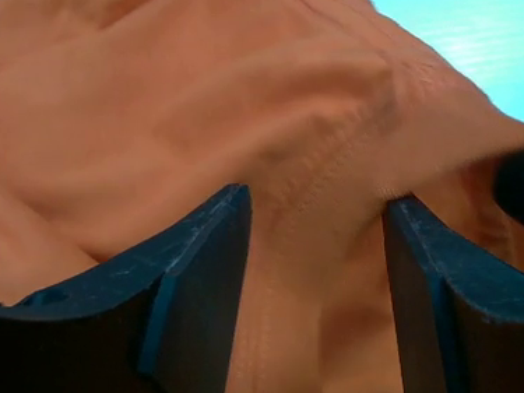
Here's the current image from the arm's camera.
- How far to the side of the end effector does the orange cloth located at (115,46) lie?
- Left: 6.7 centimetres
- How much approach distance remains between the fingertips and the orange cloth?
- 5.6 centimetres
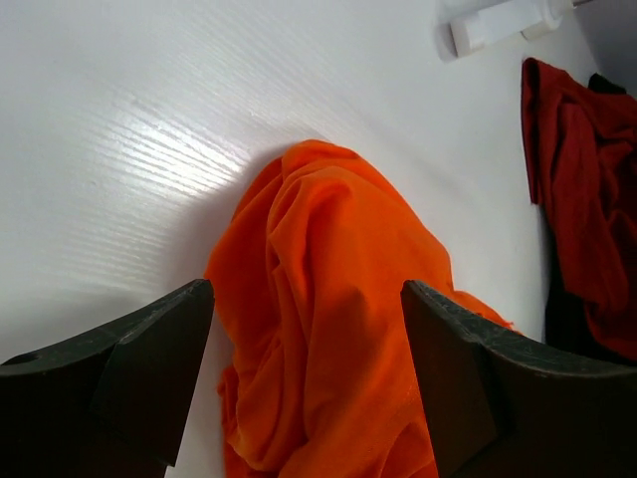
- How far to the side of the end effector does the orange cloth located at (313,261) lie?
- Right: 0.3 centimetres
